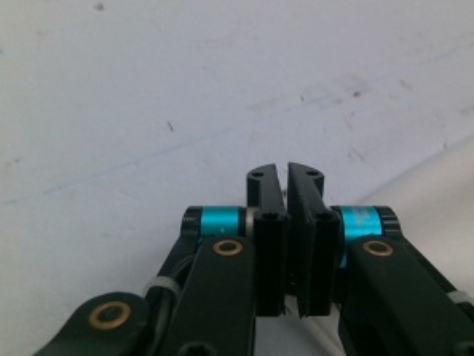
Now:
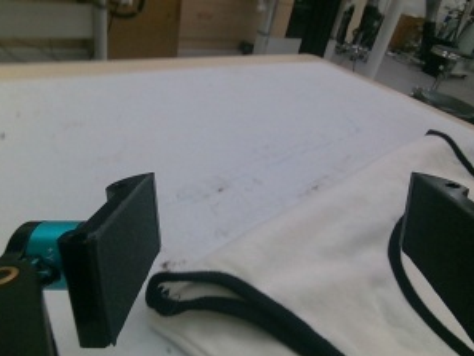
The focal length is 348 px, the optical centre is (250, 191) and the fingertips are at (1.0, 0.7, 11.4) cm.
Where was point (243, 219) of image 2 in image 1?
[386, 139]
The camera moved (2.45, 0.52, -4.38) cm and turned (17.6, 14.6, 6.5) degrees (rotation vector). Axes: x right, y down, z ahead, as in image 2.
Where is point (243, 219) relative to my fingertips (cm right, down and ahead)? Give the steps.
In image 1: (386, 139)
Lens distortion: small
With the camera's turn undone = (386, 139) rotated by (-17.6, -14.6, -6.5) degrees = (290, 238)
Disparity in x = 290 - 243 = 47 px
Pixels from centre = 290 - 250 = 40 px
Depth = (focal length * move right - pixels from centre * move ahead) / disparity = (348 * 2.45 - 40 * (-4.38)) / 47 = (852.6 - (-175.2)) / 47 = 1027.8 / 47 = 21.9 cm
Right of the camera = (x - centre x) * depth / focal length = (243 - 250) * 21.9 / 348 = -0.4 cm
Down from the camera = (y - centre y) * depth / focal length = (219 - 191) * 21.9 / 348 = 1.8 cm
Offset = (right, down, depth) - fingertips = (-0.4, 1.8, 21.9) - (1.0, 0.7, 11.4) = (-1.4, 1.1, 10.5) cm
Between the fingers? no
